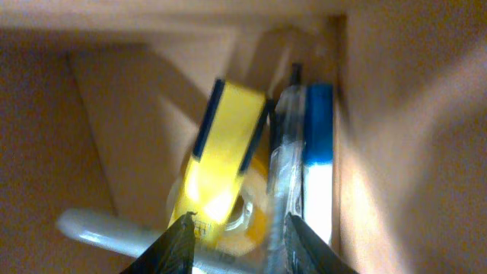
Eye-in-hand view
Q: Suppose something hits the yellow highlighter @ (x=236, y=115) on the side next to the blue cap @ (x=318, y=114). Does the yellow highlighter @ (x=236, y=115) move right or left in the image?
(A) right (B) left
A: (B) left
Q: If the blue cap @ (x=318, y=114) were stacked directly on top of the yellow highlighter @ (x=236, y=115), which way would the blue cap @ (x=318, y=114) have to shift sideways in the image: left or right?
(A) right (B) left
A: (B) left
